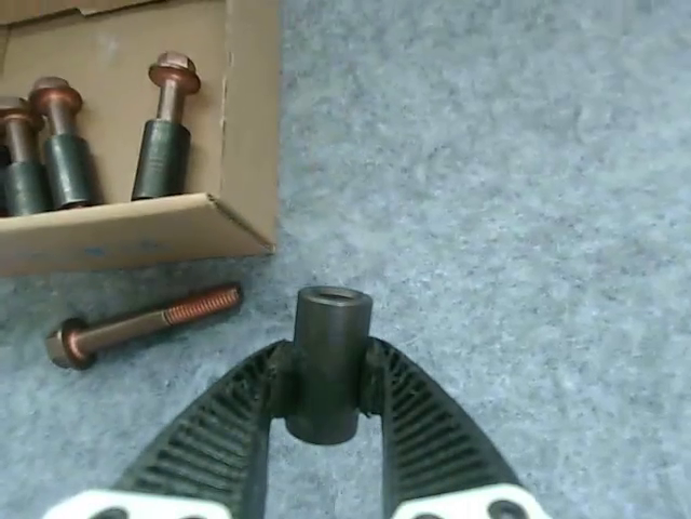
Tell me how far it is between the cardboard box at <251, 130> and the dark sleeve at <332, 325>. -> 92 mm
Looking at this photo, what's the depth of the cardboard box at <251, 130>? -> 173 mm
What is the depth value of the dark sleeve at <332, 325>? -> 111 mm
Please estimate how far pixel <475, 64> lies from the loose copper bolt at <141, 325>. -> 165 mm
